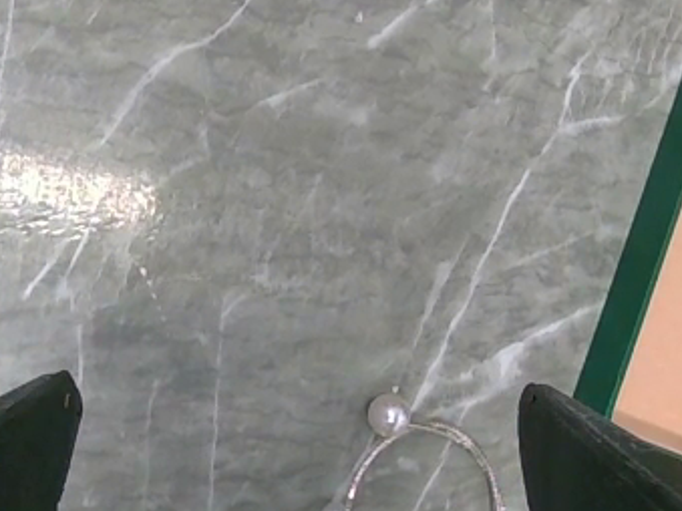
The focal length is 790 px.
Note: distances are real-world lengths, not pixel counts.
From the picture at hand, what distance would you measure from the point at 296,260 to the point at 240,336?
0.034 m

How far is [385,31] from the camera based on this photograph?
295mm

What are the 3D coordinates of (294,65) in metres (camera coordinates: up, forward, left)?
(0.067, 0.285, 0.017)

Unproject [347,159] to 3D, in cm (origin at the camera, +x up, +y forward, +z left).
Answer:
(3.4, 29.0, -0.2)

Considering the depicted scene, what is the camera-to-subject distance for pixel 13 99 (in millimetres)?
258

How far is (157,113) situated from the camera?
0.271m

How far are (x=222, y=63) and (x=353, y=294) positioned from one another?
0.094 meters

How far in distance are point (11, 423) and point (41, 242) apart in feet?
0.500

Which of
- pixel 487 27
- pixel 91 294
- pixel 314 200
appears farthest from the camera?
pixel 487 27

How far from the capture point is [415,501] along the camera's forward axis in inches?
11.60

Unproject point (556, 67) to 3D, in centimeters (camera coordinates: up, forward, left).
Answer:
(7.3, 31.5, -8.4)

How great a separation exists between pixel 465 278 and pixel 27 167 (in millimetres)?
161

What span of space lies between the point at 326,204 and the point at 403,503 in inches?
4.57

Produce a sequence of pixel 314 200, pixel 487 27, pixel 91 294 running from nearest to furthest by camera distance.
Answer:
pixel 91 294 < pixel 314 200 < pixel 487 27

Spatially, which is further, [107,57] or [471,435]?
[471,435]

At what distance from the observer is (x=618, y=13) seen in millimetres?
324

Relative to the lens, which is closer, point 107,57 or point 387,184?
point 107,57

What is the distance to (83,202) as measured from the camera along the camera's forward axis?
0.263 metres

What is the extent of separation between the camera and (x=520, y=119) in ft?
1.017

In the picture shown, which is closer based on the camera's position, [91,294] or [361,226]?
[91,294]

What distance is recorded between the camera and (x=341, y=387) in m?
0.287

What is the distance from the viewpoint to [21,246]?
0.257 m

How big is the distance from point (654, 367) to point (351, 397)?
0.420 feet
